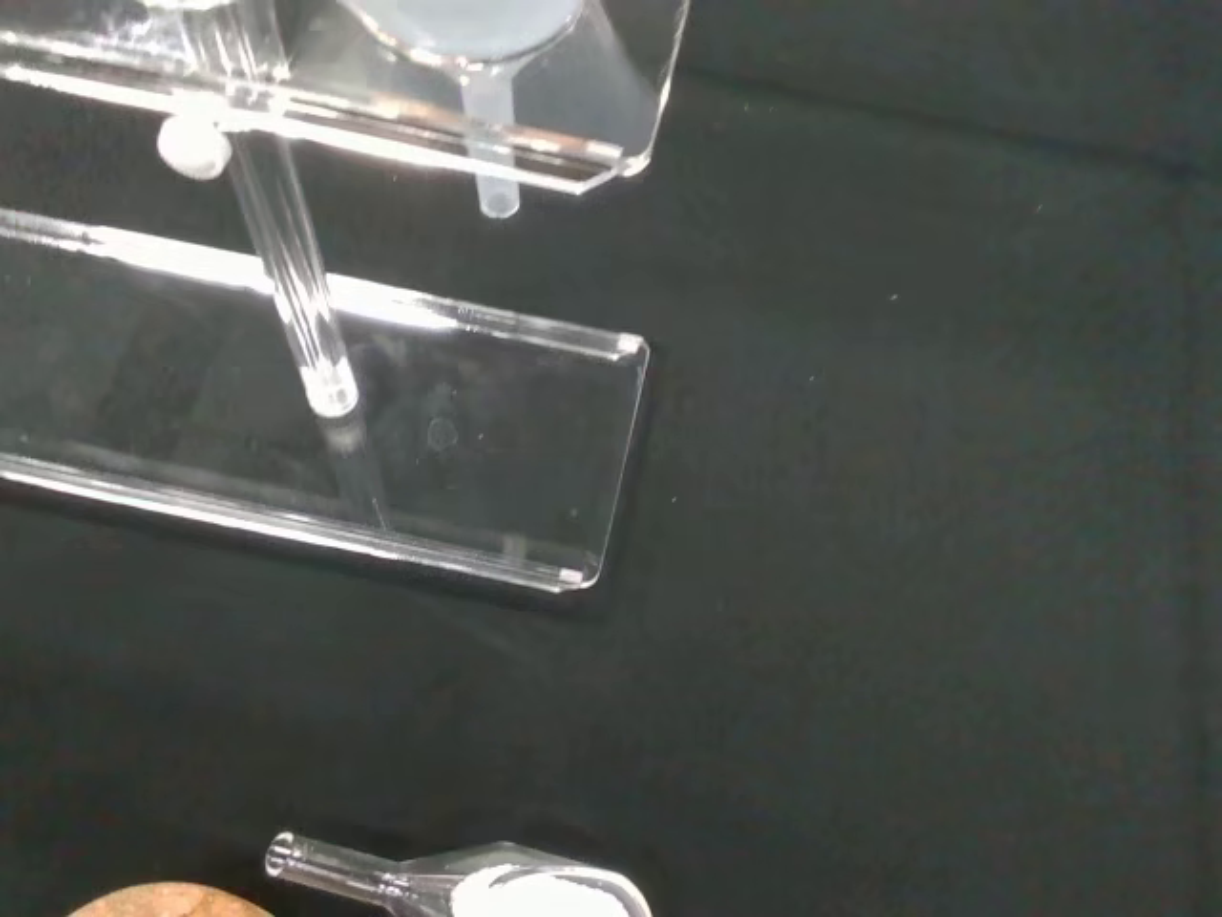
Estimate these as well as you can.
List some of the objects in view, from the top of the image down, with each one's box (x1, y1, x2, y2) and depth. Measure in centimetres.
clear glass tube: [181, 0, 359, 418]; 22.2 cm
clear acrylic rack: [0, 0, 685, 592]; 39.5 cm
white ball: [157, 115, 233, 181]; 24.5 cm

